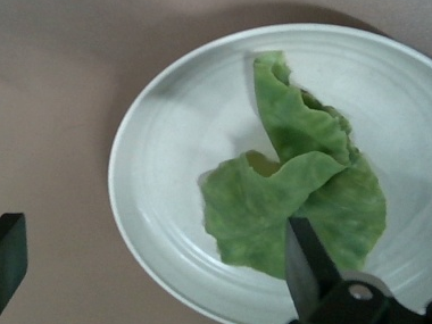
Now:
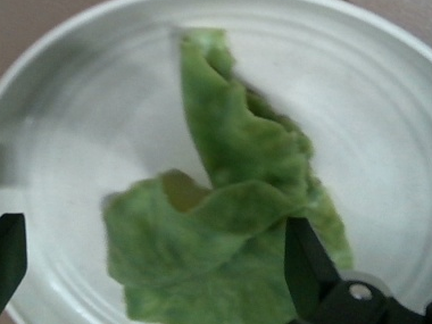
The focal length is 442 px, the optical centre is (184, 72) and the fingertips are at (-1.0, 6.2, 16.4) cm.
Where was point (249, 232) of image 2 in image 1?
[311, 187]
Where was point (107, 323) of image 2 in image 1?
[206, 268]
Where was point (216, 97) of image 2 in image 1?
[280, 97]
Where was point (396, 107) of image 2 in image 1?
[407, 93]
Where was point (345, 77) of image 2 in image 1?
[369, 75]
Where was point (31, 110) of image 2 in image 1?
[148, 119]
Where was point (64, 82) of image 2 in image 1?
[170, 97]
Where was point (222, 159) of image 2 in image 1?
[286, 140]
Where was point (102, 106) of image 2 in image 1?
[197, 110]
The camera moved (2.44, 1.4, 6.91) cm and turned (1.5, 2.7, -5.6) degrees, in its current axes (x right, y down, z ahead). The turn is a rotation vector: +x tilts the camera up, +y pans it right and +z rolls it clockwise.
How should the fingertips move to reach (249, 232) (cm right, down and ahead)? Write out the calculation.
Match in image 1: (311, 187)
Lens distortion: small
With the camera's turn undone = (311, 187) rotated by (-1.5, -2.7, 5.6) degrees = (277, 209)
Disparity in x = 277 - 249 = 28 px
Pixels from centre = 277 - 184 = 93 px
Depth = (focal length * move right - pixels from centre * move ahead) / disparity = (442 * 2.44 - 93 * 6.91) / 28 = (1078.48 - 642.63) / 28 = 435.85 / 28 = 15.6 cm
Right of the camera = (x - centre x) * depth / focal length = (249 - 184) * 15.6 / 442 = 2.3 cm
Down from the camera = (y - centre y) * depth / focal length = (232 - 72) * 15.6 / 442 = 5.6 cm
Offset = (right, down, depth) - fingertips = (2.3, 5.6, 15.6) - (-1.0, 6.2, 16.4) = (3.3, -0.6, -0.8) cm
Would the fingertips close on that exact spot? maybe
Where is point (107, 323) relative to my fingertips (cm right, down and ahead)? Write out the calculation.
Match in image 1: (206, 268)
Lens distortion: small
With the camera's turn undone = (206, 268) rotated by (-1.5, -2.7, 5.6) degrees = (165, 282)
Disparity in x = 165 - 107 = 58 px
Pixels from centre = 165 - 184 = -19 px
Depth = (focal length * move right - pixels from centre * move ahead) / disparity = (442 * 2.44 - (-19) * 6.91) / 58 = (1078.48 - (-131.29)) / 58 = 1209.77 / 58 = 20.9 cm
Right of the camera = (x - centre x) * depth / focal length = (107 - 184) * 20.9 / 442 = -3.6 cm
Down from the camera = (y - centre y) * depth / focal length = (323 - 72) * 20.9 / 442 = 11.9 cm
Offset = (right, down, depth) - fingertips = (-3.6, 11.9, 20.9) - (-1.0, 6.2, 16.4) = (-2.6, 5.7, 4.5) cm
Would the fingertips close on that exact spot? no
